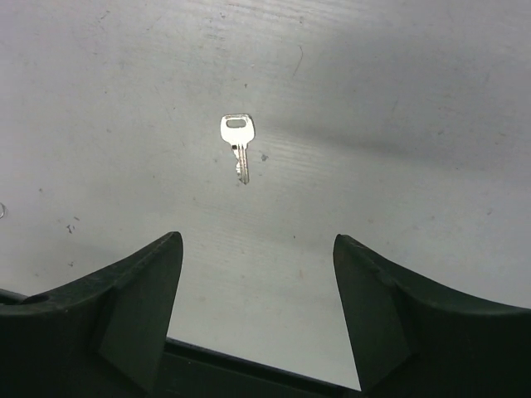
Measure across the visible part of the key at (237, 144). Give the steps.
Actual span ≈ 4.5 cm
Edge pixels: (237, 114), (237, 175)
Span in the image = 175 − 114 = 61 px
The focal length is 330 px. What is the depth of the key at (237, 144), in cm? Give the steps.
Distance from the camera = focal length × actual span / span in the image = 330 × 4.5 / 61 = 24.3 cm
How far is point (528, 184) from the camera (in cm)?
21.7
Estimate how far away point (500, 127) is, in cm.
20.5
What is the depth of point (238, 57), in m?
0.213
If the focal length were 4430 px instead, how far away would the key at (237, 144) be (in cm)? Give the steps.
Distance from the camera = focal length × actual span / span in the image = 4430 × 4.5 / 61 = 326.8 cm
